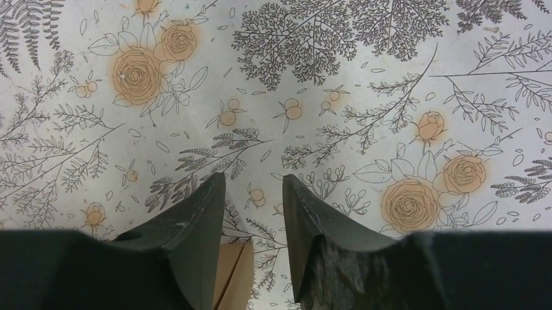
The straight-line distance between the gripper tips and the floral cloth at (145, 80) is 5.2 inches.
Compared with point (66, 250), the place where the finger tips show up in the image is higher.
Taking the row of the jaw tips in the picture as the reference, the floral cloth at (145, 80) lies above it.
